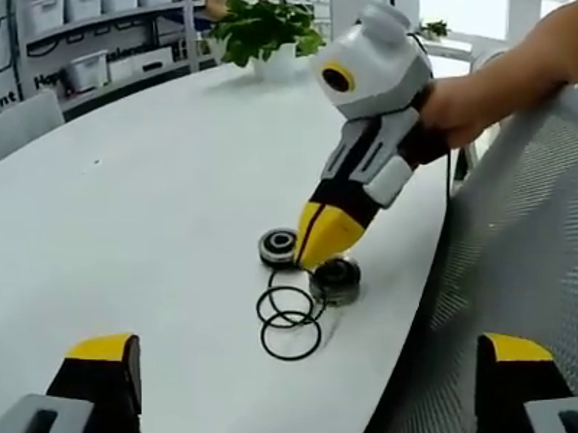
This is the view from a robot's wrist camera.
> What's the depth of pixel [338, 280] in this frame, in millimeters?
232
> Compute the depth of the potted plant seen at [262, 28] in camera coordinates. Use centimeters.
79.9
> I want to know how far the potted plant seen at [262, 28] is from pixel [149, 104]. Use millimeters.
442
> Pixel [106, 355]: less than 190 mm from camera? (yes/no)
yes
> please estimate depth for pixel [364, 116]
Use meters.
0.231
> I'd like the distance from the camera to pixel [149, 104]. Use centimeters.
89.9
